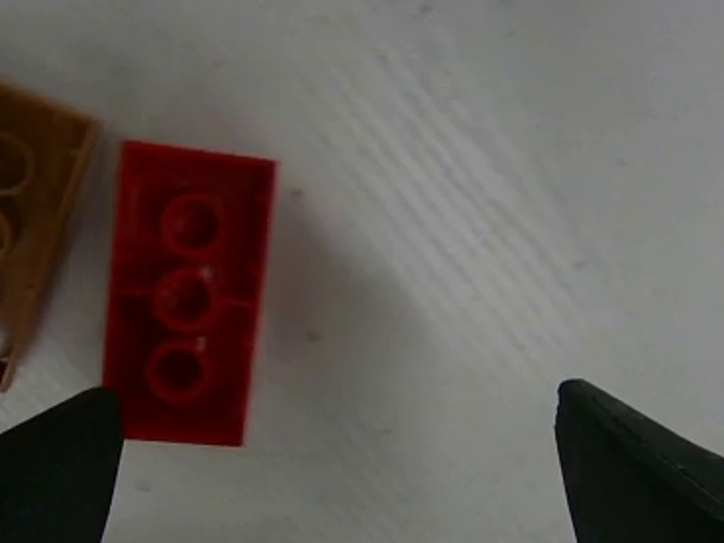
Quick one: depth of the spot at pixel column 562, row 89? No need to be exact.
Depth: 19 centimeters.
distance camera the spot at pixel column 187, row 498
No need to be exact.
Close to 19 centimeters.
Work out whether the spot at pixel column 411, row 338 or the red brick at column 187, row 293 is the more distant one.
The more distant is the spot at pixel column 411, row 338.
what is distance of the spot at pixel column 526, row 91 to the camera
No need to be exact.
I'd estimate 19 centimeters.
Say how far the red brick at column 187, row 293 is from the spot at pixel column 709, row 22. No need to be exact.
The distance is about 15 centimeters.
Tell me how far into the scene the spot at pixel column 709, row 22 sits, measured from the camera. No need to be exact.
20 centimeters.
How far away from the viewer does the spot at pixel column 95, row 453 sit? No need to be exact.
The depth is 13 centimeters.
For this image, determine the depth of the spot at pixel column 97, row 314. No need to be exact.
The spot at pixel column 97, row 314 sits about 18 centimeters away.
